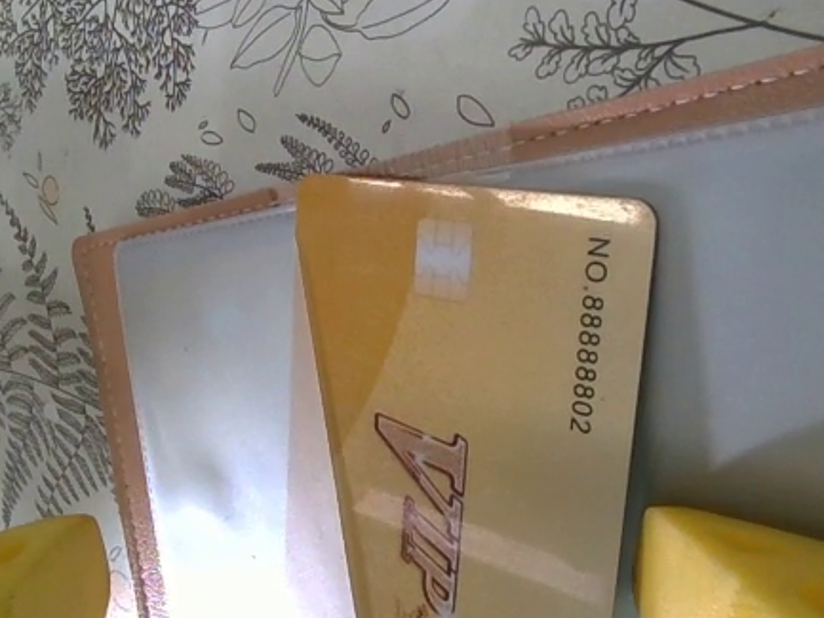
**If your gaze crosses the photo side to side and lands on the tan credit card @ (480, 314) later than the wallet, which edge is it heading toward, right or left?**
left

**Suppose a hand presses on the camera-view right side of the wallet and shoves it sideways; will the wallet go away from the gripper or toward the gripper?**
toward the gripper

**Rejecting the object shown higher in the frame, which of the tan credit card @ (480, 314) or the wallet would be chosen?**
the tan credit card

